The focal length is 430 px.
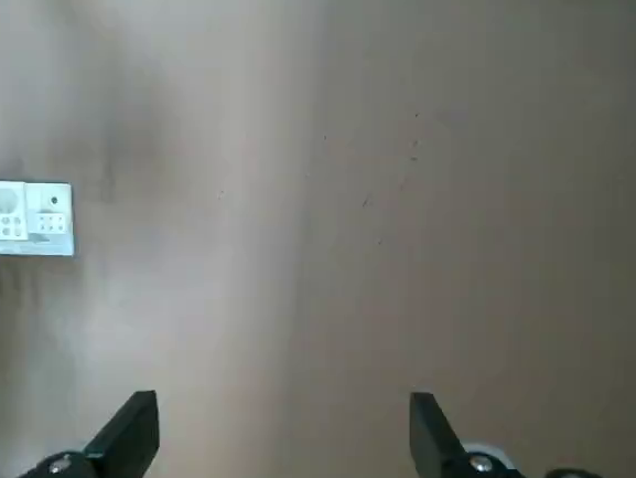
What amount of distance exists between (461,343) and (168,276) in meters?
0.414

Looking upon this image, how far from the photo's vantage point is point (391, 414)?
59.6cm

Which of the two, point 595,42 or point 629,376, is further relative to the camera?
point 629,376

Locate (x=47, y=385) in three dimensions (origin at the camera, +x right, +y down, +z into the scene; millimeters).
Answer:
(-396, 215, 610)

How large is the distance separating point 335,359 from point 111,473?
0.502 metres

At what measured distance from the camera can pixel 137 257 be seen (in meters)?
0.587

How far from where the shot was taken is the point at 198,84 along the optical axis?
22.11 inches

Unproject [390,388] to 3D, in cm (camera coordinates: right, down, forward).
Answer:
(10.1, 20.8, 59.3)

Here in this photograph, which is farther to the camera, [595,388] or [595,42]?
[595,388]

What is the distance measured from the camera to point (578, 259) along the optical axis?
0.566 meters

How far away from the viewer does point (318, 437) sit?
0.604 m

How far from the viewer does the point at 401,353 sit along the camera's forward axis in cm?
58.7

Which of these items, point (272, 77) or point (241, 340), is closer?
point (272, 77)

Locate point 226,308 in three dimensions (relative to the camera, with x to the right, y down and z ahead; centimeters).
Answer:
(-12.7, 9.7, 59.0)

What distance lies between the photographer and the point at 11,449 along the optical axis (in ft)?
2.042

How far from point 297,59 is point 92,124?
290 mm

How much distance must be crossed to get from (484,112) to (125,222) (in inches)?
19.72

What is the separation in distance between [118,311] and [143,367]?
3.43 inches

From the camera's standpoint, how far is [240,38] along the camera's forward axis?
1.818 ft

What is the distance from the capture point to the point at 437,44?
21.52 inches

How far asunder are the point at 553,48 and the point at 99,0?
588 mm
